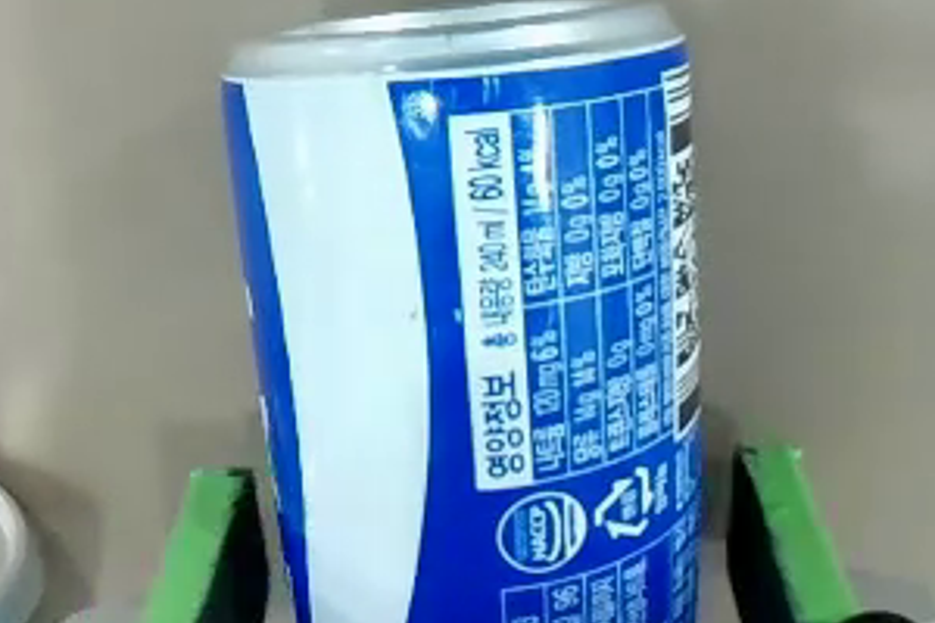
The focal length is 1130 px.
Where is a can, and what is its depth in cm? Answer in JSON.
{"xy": [465, 207], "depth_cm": 9.6}
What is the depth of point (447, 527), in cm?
10.2
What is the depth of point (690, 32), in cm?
13.7
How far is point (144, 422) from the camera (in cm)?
16.3
